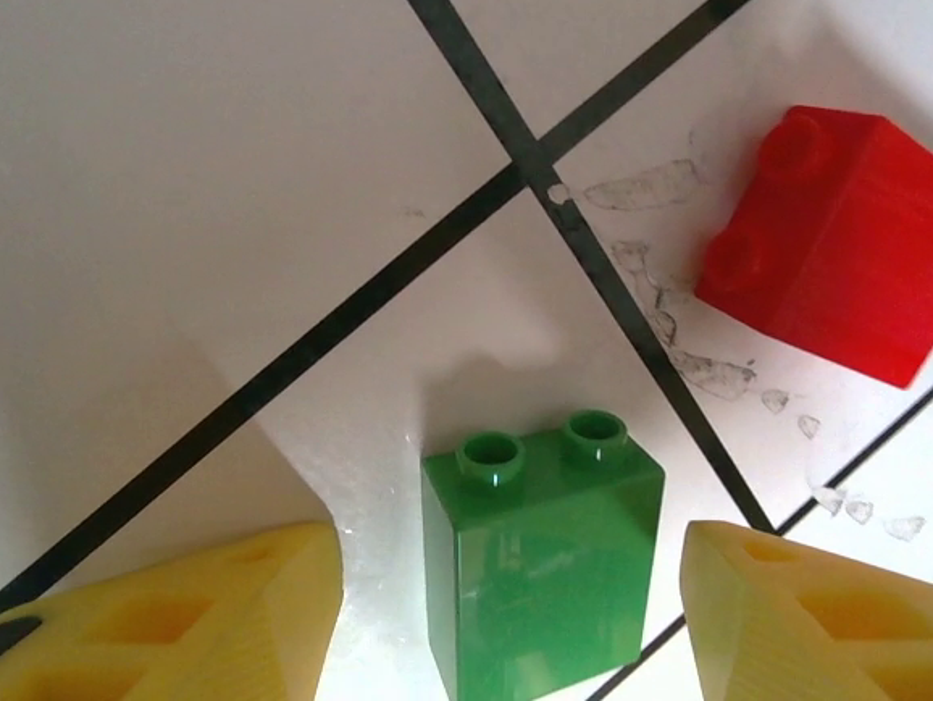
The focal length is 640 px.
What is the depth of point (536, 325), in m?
0.090
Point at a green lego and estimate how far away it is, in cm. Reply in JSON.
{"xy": [541, 522], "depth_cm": 8.3}
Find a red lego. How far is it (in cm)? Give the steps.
Position in the image: (853, 247)
Edge pixels: (800, 346), (909, 137)
Size in pixels = √((909 − 800)² + (346 − 137)²) = 236 px
Real size ≈ 3.1 cm
Depth = focal length × real size / size in pixels = 640 × 3.1 / 236 = 8.4 cm
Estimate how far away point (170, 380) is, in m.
0.074
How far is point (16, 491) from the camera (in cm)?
7.2
